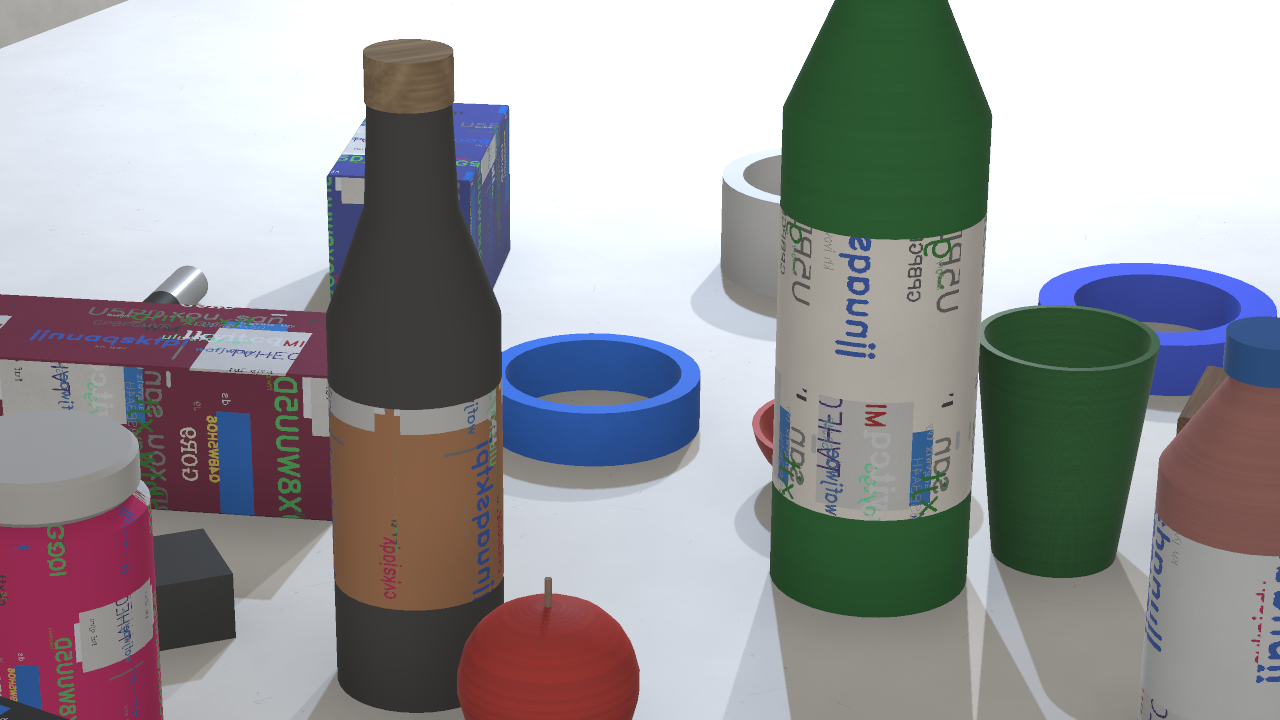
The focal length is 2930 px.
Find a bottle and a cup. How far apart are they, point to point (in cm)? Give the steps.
Bottle: at (413, 402), depth ≈ 98.1 cm
Cup: at (1061, 432), depth ≈ 109.9 cm
Gap in the image plane ≈ 23.5 cm
Depth gap = 109.9 - 98.1 = 11.8 cm
Total distance = sqrt(gap in the image plane^2 + depth gap^2) = sqrt(23.5^2 + 11.8^2) = 26.3 cm
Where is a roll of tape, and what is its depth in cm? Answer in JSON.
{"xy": [598, 425], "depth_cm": 121.7}
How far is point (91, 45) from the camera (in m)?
1.817
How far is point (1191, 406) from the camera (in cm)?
113.6
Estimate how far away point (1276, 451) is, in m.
0.929
